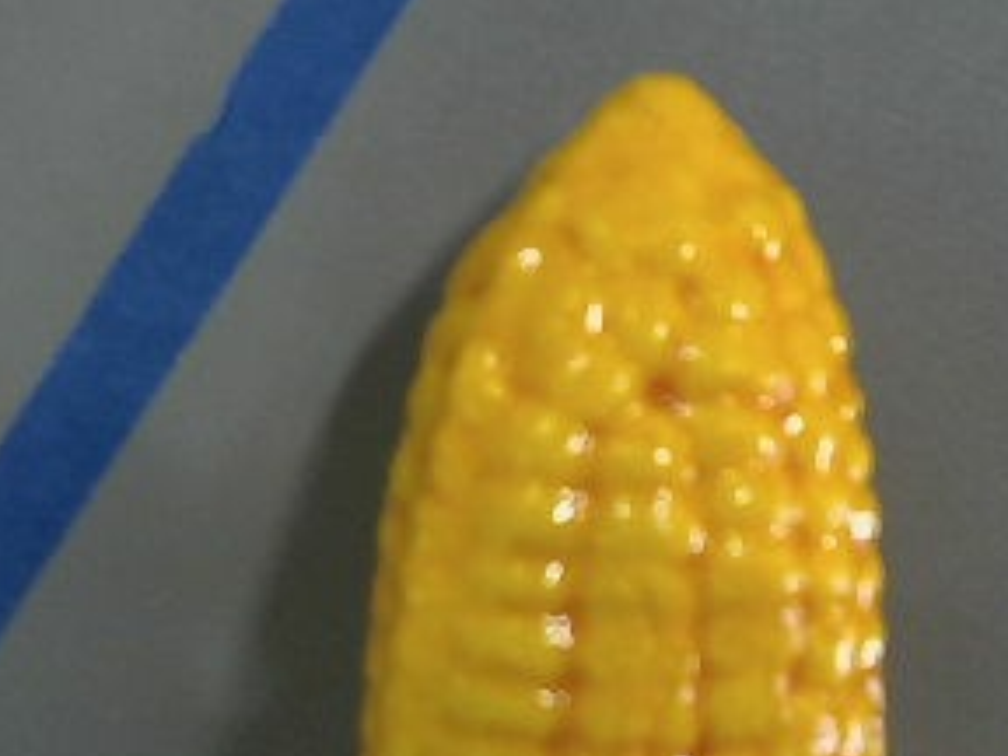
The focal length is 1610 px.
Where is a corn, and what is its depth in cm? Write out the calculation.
Pixel: (624, 691)
Opposite edges: (379, 568), (880, 568)
Span in pixels = 880 - 379 = 501 px
True span ≈ 3.8 cm
Depth = focal length · true span / span in pixels = 1610 · 3.8 / 501 = 12.2 cm
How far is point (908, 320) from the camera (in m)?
0.149
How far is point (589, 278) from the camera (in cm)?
12.4
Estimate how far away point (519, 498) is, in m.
0.120
